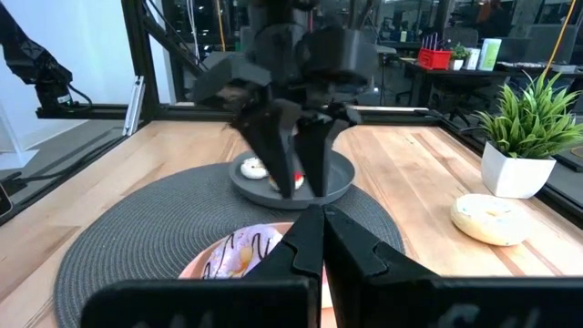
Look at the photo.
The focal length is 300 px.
<question>whats the distance to the grey plate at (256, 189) from the gripper fingers</question>
<answer>Estimated at 32.7 centimeters.</answer>
